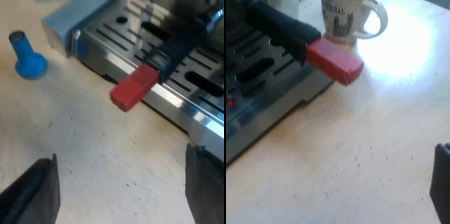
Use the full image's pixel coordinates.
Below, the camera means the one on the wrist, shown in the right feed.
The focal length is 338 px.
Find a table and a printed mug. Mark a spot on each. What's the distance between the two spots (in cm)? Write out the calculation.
Table: at (376, 140), depth: about 40.4 cm
Printed mug: at (345, 6), depth: about 46.5 cm
Gap in the image plane: about 17.9 cm
Depth gap = 46.5 - 40.4 = 6.1 cm
Straight-line distance = sqrt(gap in the image plane^2 + depth gap^2) = sqrt(17.9^2 + 6.1^2) = 18.9 cm
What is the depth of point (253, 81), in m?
0.38
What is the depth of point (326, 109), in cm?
43.4
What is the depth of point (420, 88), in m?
0.47
